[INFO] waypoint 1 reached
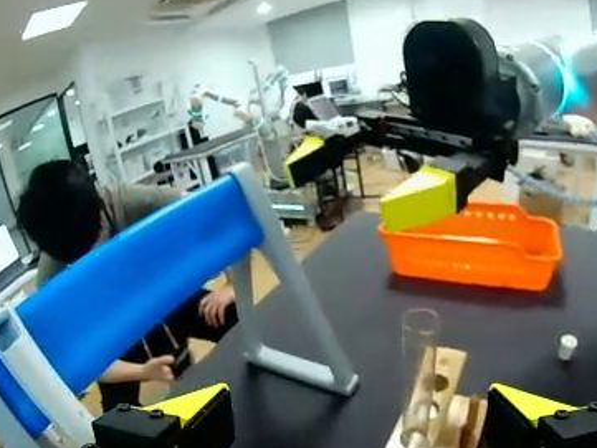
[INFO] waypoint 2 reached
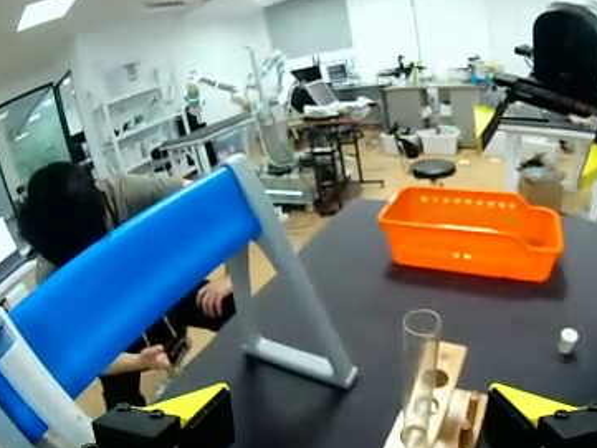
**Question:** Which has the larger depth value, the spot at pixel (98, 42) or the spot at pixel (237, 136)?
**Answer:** the spot at pixel (237, 136)

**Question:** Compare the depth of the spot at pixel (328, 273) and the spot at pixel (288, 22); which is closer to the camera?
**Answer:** the spot at pixel (328, 273)

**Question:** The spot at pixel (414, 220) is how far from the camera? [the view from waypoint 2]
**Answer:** 25.5 inches

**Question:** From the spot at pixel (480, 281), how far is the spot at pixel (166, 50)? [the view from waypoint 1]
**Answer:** 209.1 inches

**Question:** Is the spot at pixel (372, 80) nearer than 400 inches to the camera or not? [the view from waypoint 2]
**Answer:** yes

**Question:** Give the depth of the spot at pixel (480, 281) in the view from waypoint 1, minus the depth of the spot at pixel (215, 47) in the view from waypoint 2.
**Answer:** -182.8 inches

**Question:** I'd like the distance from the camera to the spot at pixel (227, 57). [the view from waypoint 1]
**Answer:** 211.4 inches

